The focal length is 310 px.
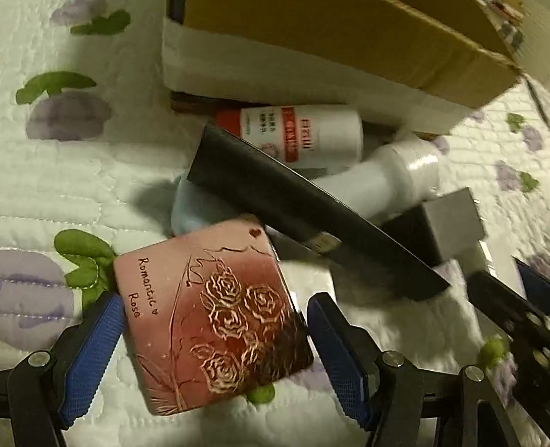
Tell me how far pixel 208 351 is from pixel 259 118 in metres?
0.113

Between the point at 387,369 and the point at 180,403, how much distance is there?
0.075 metres

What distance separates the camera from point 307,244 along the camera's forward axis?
14.2 centimetres

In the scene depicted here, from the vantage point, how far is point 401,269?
0.147 meters

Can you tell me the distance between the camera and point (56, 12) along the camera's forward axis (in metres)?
0.159

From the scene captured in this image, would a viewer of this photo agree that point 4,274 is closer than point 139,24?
Yes

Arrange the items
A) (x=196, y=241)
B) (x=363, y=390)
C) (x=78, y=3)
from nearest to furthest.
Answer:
(x=363, y=390), (x=196, y=241), (x=78, y=3)

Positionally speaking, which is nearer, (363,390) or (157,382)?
(363,390)

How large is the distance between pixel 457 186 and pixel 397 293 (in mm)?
122

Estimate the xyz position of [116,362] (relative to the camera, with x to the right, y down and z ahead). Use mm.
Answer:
(-59, 56, 102)

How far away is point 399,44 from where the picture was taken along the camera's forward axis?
0.394ft

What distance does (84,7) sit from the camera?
0.170 meters

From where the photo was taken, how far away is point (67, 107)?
138 mm

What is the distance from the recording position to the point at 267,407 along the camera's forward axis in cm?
12.3

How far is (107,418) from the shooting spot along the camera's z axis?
90 millimetres

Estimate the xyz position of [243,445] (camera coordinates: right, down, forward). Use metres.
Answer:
(-0.008, 0.095, 0.108)

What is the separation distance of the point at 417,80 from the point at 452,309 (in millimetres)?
142

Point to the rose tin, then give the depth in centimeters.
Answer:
(214, 319), 11.1 centimeters
